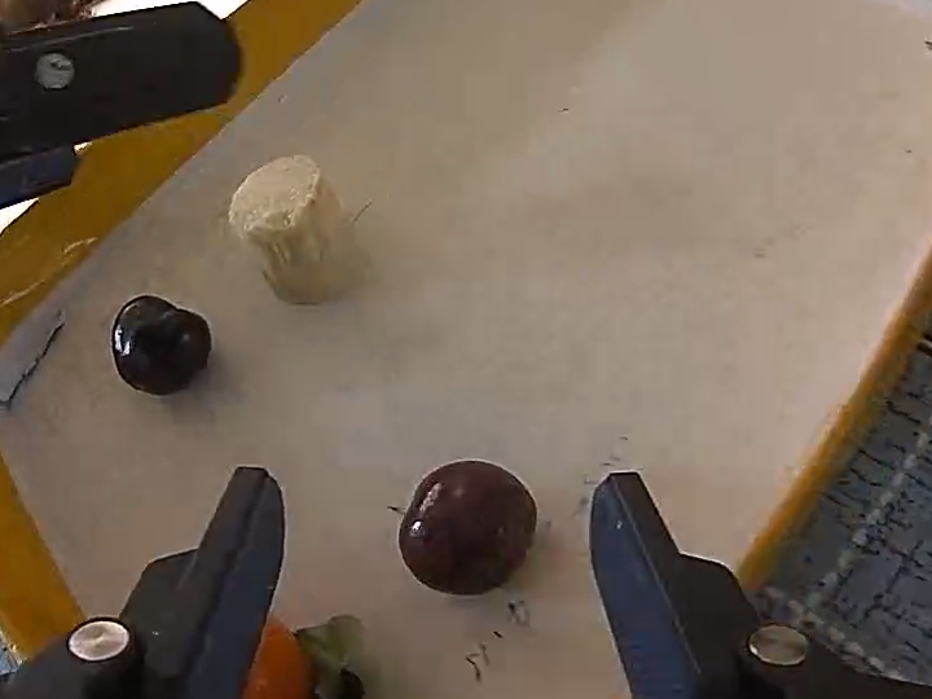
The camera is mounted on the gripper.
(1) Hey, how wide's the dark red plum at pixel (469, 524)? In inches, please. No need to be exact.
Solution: Around 1 in
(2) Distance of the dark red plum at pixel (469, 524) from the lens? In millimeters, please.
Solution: Around 153 mm
